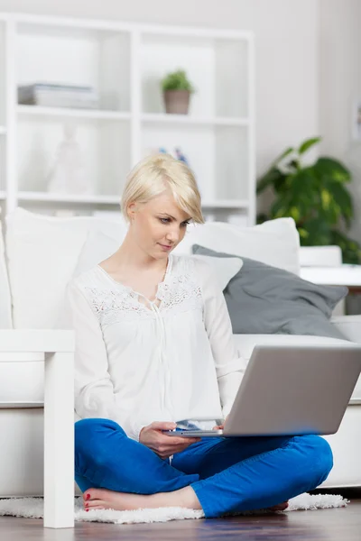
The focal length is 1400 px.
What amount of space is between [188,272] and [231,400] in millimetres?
347

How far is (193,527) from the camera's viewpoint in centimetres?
290

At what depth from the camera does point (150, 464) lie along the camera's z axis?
10.0ft

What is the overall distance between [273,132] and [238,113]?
1.45 ft

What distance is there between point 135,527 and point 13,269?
1523 millimetres

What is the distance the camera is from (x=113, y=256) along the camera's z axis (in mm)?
3423

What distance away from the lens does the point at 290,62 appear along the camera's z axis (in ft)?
27.0

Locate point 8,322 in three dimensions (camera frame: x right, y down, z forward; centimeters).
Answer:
(-51, 15, 418)

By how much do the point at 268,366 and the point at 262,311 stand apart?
150 cm

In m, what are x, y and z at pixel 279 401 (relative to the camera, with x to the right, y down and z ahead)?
(0.20, 0.27, 2.85)

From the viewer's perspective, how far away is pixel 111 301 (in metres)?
3.27

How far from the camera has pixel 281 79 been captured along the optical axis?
8.20 metres

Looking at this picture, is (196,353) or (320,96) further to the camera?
(320,96)

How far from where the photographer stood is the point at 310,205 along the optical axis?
7.92 metres

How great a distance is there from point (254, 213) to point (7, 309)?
12.1 ft

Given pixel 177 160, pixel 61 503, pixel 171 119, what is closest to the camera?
pixel 61 503

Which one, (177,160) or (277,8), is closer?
(177,160)

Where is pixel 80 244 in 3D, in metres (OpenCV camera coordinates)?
(-0.31, -0.08, 4.36)

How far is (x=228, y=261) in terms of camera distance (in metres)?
4.35

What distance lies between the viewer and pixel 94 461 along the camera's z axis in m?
3.07

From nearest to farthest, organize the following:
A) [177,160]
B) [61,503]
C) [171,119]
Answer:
[61,503] → [177,160] → [171,119]

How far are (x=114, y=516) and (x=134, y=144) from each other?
4532 millimetres

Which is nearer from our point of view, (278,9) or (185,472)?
(185,472)
